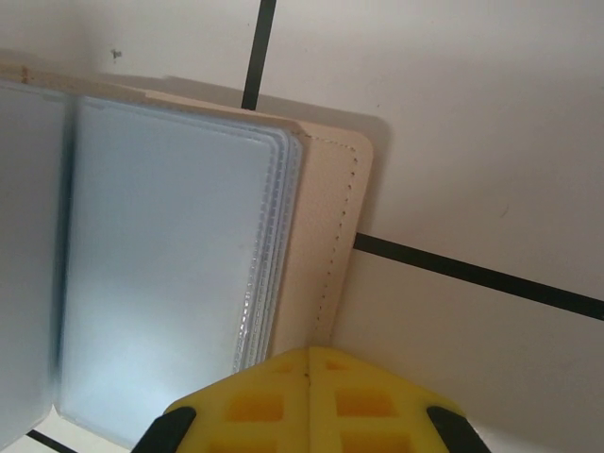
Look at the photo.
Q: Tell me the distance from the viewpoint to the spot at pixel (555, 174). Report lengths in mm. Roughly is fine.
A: 74 mm
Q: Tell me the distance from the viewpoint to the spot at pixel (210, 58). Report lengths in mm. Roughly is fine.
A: 92 mm
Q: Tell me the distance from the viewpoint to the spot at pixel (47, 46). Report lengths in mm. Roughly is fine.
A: 107 mm
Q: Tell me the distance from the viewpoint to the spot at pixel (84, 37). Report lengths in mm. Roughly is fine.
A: 102 mm
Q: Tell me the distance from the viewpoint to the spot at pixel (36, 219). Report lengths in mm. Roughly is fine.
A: 96 mm
